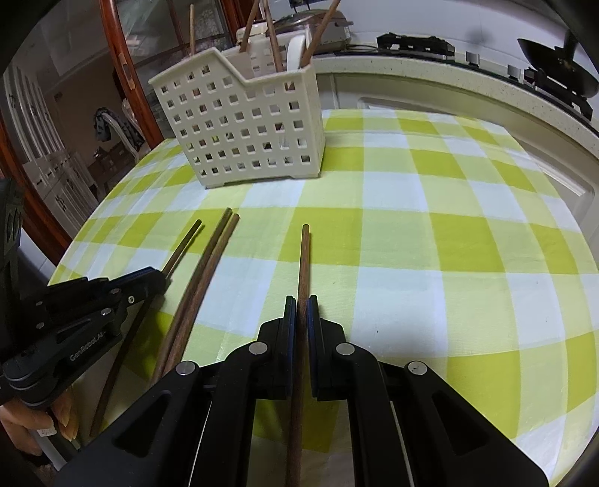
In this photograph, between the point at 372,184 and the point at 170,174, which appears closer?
the point at 372,184

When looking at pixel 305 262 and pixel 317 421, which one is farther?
pixel 305 262

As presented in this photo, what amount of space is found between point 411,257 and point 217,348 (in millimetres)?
142

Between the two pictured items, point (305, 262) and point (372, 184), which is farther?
point (372, 184)

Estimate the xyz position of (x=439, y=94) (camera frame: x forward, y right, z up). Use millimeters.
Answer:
(322, 276, 306)

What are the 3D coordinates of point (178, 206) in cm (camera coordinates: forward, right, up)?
(24.8, -14.8, 5.0)

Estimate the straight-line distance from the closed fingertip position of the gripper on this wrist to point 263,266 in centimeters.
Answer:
5.1

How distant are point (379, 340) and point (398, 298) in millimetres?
29

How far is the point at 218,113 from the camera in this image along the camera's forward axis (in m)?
0.176

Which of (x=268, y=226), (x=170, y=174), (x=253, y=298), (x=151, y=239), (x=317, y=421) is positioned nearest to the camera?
(x=317, y=421)

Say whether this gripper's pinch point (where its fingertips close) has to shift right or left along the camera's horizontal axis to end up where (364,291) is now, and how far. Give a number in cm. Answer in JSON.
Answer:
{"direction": "right", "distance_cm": 3.8}

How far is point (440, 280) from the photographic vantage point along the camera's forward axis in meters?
0.130

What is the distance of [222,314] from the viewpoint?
5.70 inches

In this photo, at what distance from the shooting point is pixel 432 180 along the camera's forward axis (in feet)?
0.636

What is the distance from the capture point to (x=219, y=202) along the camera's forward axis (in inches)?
9.08

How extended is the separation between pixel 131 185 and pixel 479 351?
1.778ft

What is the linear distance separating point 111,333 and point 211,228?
13.7 centimetres

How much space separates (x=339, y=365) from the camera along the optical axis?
0.236 ft

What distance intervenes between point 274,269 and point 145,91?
1.244 metres

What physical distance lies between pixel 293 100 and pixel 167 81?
0.125 meters

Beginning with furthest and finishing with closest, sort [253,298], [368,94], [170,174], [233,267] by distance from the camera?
[368,94], [170,174], [233,267], [253,298]

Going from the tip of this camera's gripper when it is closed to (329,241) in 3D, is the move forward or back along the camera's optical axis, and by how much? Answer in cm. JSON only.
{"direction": "forward", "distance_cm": 4.0}

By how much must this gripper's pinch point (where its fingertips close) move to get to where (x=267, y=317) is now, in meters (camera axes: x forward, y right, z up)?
(0.009, -0.022, -0.007)

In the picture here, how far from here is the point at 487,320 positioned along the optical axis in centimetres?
10.4

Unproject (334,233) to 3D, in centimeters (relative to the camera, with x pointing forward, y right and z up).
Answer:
(17.3, 2.5, 1.0)

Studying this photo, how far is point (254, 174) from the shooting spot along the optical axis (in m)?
0.229

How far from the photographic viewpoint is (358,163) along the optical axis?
232mm
